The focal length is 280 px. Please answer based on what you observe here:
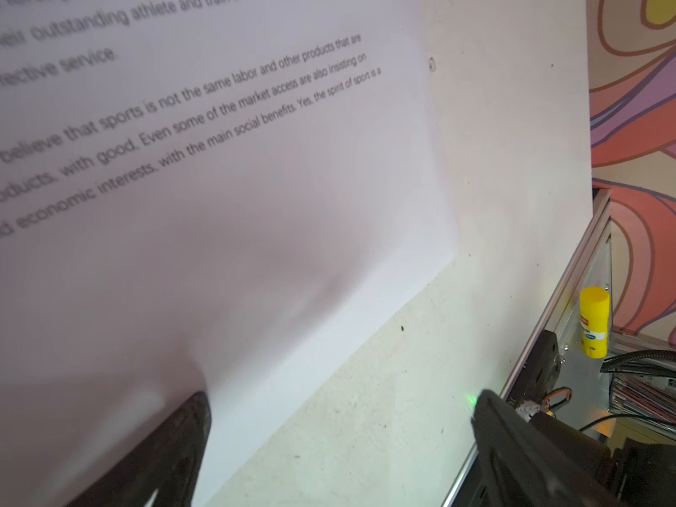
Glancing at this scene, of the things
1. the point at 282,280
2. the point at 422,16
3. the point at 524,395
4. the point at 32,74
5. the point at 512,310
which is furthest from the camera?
the point at 524,395

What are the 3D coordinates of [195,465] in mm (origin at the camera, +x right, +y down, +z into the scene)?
(-44, 62, 90)

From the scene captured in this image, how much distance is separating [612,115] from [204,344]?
1.471 ft

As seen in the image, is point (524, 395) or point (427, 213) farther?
point (524, 395)

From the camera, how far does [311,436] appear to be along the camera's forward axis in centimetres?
13.0

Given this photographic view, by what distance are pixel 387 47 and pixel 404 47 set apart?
0.42 inches

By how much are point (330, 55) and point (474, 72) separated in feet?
0.326

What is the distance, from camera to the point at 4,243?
0.216 ft

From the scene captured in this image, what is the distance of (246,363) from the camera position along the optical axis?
106 mm

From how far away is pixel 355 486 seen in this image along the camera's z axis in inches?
6.05

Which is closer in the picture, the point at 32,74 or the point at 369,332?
the point at 32,74

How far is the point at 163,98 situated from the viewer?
0.079 meters

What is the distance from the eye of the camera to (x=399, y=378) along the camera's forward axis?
0.161 m

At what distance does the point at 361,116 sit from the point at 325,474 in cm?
15.6

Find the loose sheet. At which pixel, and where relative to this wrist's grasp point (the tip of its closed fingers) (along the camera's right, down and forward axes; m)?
(194, 220), offset (-0.044, -0.059, -0.007)

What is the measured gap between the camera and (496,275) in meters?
0.211

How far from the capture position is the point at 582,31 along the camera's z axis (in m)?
0.233

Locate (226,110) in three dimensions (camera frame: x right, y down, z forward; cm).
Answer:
(-3.5, -4.2, 8.8)
